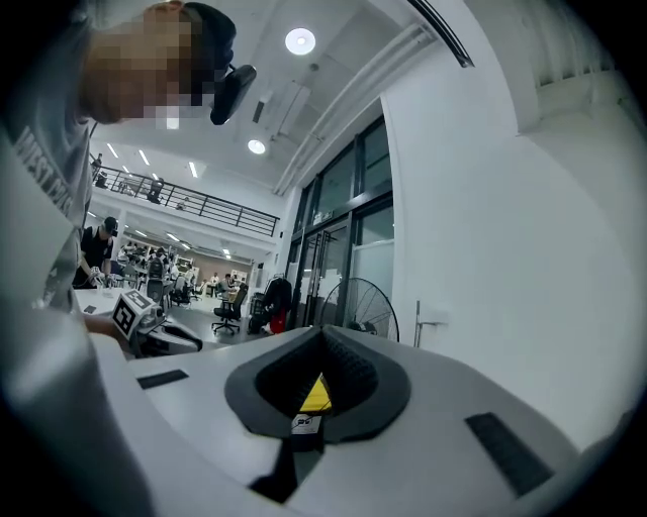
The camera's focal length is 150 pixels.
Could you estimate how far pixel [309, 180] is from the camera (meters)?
4.449 m.

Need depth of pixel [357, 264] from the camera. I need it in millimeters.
2036 mm.

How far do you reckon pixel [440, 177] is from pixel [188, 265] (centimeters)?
799.1 cm.

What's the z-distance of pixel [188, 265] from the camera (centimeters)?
525.0 cm.

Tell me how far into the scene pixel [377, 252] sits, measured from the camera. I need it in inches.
69.9 in.

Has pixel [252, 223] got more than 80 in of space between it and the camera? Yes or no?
Yes.

